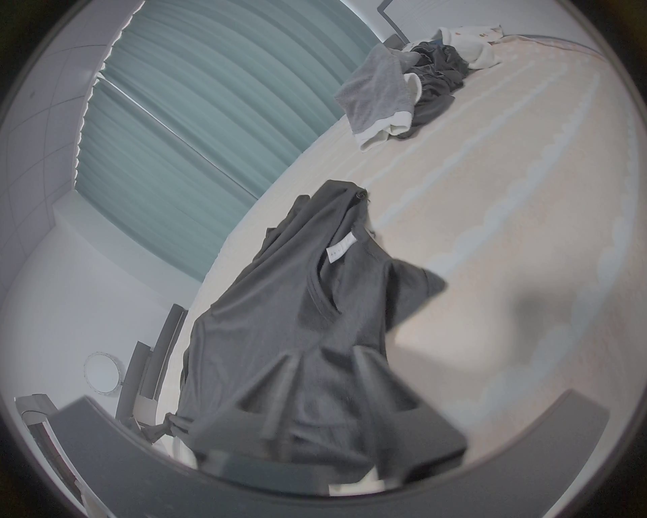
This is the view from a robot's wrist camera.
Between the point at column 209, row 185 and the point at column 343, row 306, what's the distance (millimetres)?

1830 mm

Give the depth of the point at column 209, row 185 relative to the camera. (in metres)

1.407 m

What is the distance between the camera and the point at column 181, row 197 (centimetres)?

143.0 cm

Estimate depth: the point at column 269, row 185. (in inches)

59.0 in

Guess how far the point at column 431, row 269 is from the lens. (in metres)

0.101 m

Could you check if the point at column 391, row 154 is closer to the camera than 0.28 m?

Yes

